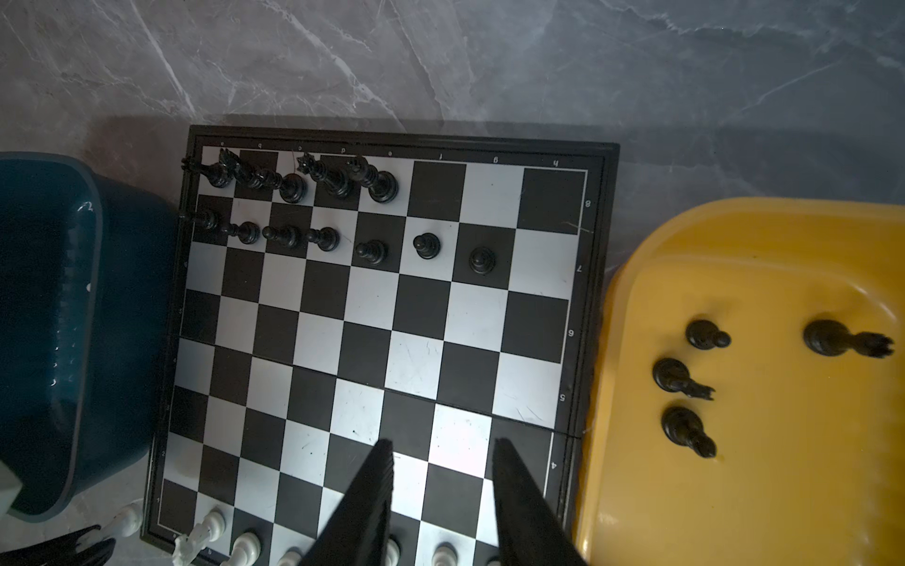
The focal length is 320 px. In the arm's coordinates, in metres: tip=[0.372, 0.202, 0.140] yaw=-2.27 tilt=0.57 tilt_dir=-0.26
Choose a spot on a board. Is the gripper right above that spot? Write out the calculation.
Board: pixel (328, 352)
Going straight down, the gripper lands at: (483, 369)
Error right in the image ~ -0.107 m
Error up in the image ~ 0.004 m
Image right, in the arm's axes = (cos(yaw), sin(yaw)) = (cos(-2.27), sin(-2.27)) = (-0.644, -0.765)
Image up, in the arm's axes = (-sin(yaw), cos(yaw)) = (0.765, -0.644)
Move = error right * image right + error up * image up = -0.107 * (-0.644, -0.765) + 0.004 * (0.765, -0.644) = (0.072, 0.079) m
Goal = tip + move = (0.372, 0.202) + (0.072, 0.079) = (0.444, 0.281) m
Distance to move = sqrt(0.072**2 + 0.079**2) = 0.107 m
Lined up (within 0.02 m)? 0.107 >= 0.02, so no
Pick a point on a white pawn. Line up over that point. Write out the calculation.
White pawn: pixel (209, 529)
Going straight down, the gripper lands at: (483, 369)
Error right in the image ~ -0.197 m
Error up in the image ~ -0.117 m
Image right, in the arm's axes = (cos(yaw), sin(yaw)) = (cos(-2.27), sin(-2.27)) = (-0.644, -0.765)
Image up, in the arm's axes = (-sin(yaw), cos(yaw)) = (0.765, -0.644)
Move = error right * image right + error up * image up = -0.197 * (-0.644, -0.765) + (-0.117) * (0.765, -0.644) = (0.037, 0.226) m
Goal = tip + move = (0.372, 0.202) + (0.037, 0.226) = (0.409, 0.428) m
Distance to move = sqrt(0.037**2 + 0.226**2) = 0.229 m
Lined up before moving (within 0.02 m)? 0.229 >= 0.02, so no
